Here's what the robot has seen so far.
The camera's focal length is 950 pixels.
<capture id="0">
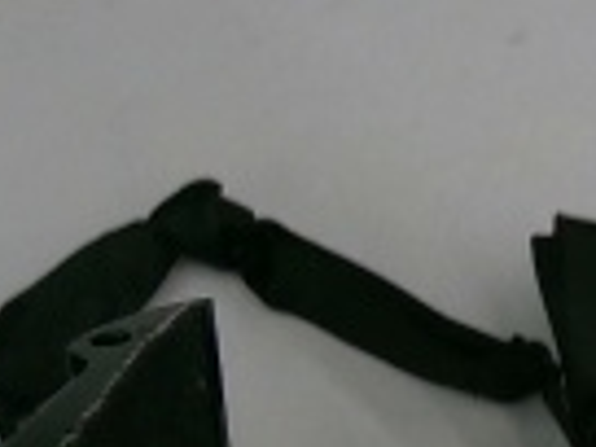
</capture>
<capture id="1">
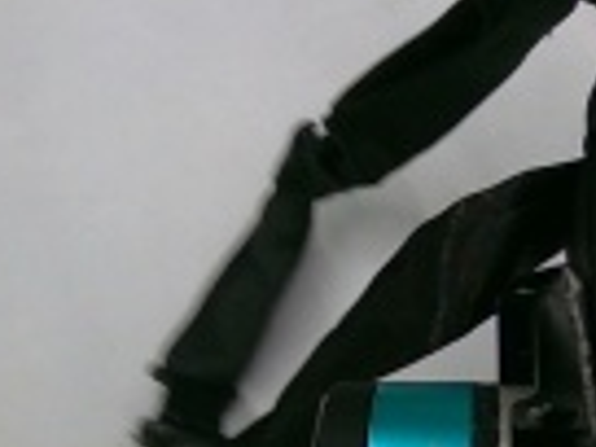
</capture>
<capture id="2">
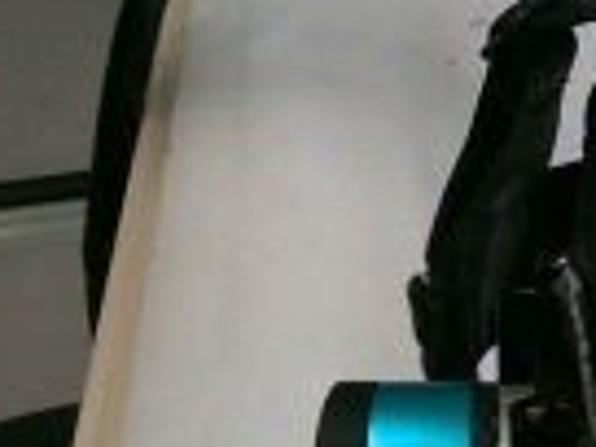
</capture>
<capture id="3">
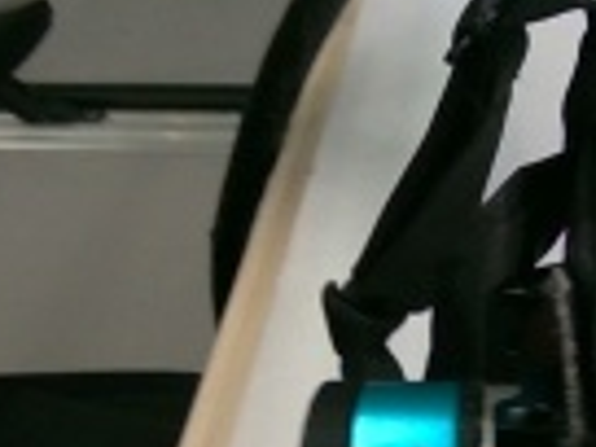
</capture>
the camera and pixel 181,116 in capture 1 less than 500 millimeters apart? Yes
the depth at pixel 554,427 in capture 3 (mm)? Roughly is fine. Roughly 78 millimeters
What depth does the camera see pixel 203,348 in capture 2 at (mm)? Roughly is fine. Roughly 327 millimeters
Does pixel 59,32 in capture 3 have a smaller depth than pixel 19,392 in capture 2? No
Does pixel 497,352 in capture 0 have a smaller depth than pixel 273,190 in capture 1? Yes
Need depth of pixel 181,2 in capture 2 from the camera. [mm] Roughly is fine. Roughly 549 millimeters
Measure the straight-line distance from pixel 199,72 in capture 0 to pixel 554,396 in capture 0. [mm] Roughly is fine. Roughly 112 millimeters
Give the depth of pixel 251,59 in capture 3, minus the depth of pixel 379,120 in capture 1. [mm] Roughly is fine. 1418 millimeters
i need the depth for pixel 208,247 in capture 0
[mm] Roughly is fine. Roughly 192 millimeters
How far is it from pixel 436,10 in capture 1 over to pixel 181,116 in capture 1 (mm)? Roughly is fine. Roughly 65 millimeters
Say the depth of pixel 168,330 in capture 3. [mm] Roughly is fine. Roughly 1179 millimeters
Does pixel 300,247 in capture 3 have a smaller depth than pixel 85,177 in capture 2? Yes
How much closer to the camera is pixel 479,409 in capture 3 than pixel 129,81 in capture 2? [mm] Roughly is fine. 329 millimeters
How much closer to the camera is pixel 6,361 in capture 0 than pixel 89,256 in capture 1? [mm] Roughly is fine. 50 millimeters
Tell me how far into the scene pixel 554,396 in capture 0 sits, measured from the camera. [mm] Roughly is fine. Roughly 167 millimeters
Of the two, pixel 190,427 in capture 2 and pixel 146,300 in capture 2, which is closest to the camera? Pixel 190,427 in capture 2
